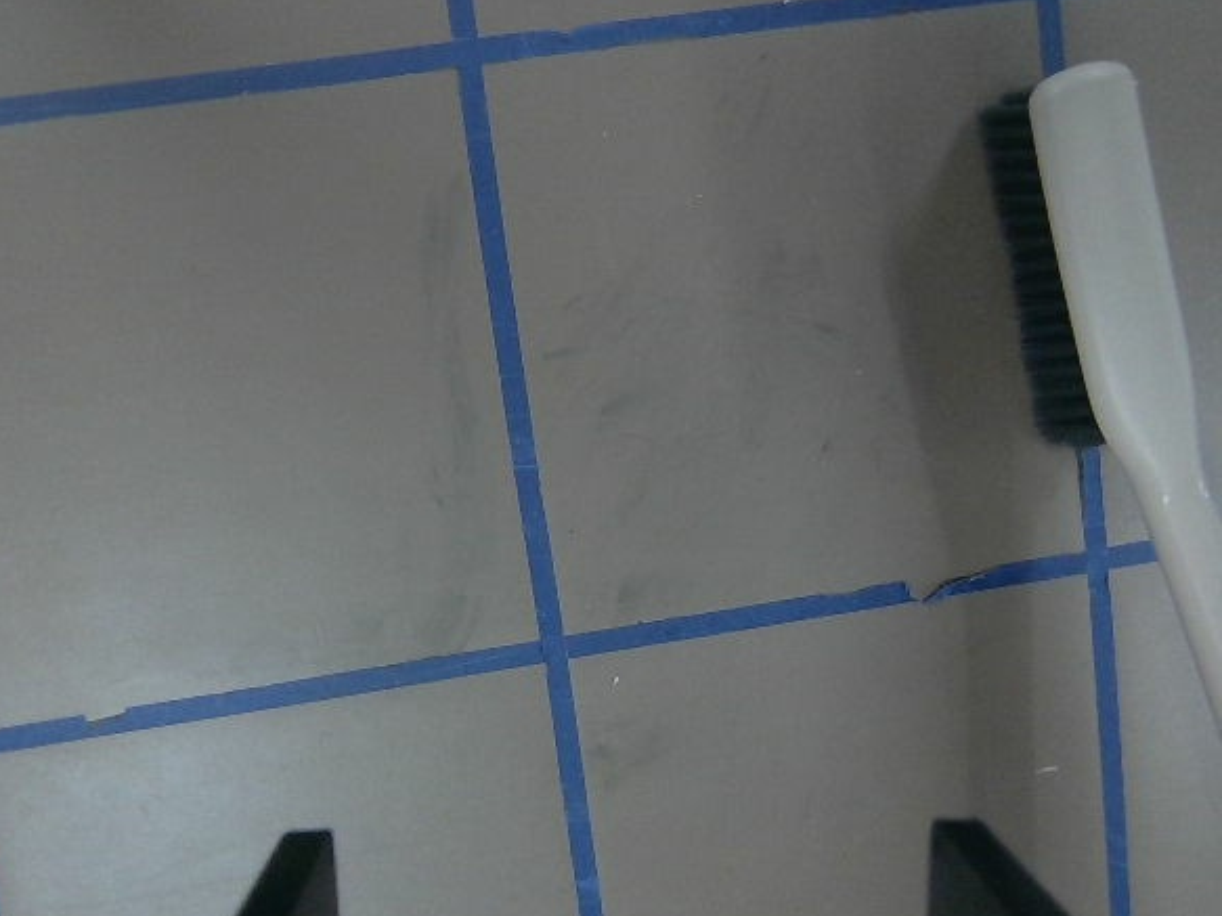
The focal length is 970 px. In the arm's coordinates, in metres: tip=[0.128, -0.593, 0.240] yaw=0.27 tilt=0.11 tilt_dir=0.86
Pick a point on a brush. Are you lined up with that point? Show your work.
Brush: pixel (1116, 307)
Where the gripper would land: (536, 616)
Offset right in the image: about 0.211 m
Offset up in the image: about 0.114 m
Image right, in the arm's axes = (cos(yaw), sin(yaw)) = (cos(0.27), sin(0.27)) = (0.964, 0.267)
Image up, in the arm's axes = (-sin(yaw), cos(yaw)) = (-0.267, 0.964)
Move = offset right * image right + offset up * image up = 0.211 * (0.964, 0.267) + 0.114 * (-0.267, 0.964) = (0.173, 0.166) m
New position = tip + move = (0.128, -0.593) + (0.173, 0.166) = (0.301, -0.427) m
Distance to move = sqrt(0.173^2 + 0.166^2) = 0.240 m
Lined up (within 0.02 m)? 0.240 >= 0.02, so no
